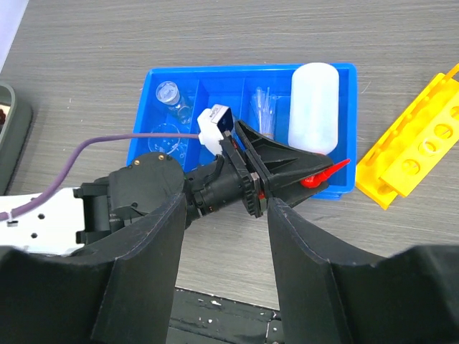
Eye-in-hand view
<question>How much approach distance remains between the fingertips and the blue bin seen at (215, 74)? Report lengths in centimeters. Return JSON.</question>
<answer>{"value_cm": 34.2}</answer>
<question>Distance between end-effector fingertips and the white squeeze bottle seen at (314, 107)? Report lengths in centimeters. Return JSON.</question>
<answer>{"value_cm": 23.1}</answer>
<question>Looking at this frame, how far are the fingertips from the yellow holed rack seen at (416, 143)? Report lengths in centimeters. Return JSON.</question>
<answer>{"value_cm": 32.7}</answer>
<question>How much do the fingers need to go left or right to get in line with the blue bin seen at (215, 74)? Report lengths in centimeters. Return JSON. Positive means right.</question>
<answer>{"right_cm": -2.4}</answer>
